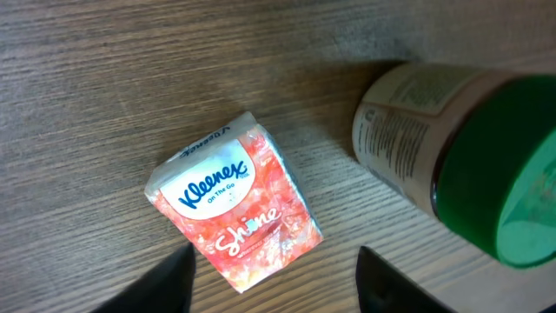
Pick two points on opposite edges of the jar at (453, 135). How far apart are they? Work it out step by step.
Physical span ≈ 6.8 cm
Endpoints: (453, 66), (453, 231)
Apparent span = 231 − 66 = 165 px
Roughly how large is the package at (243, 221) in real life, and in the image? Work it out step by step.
Physical span ≈ 7.6 cm
Endpoints: (194, 143), (275, 272)
Apparent span = √((275 − 194)² + (272 − 143)²) = 152 px
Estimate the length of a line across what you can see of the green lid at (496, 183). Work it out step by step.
Physical span ≈ 5.6 cm
Endpoints: (496, 91), (496, 257)
Apparent span = 257 − 91 = 166 px
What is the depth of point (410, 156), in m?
0.112
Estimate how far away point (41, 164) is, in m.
0.116
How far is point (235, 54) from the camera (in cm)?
12.4
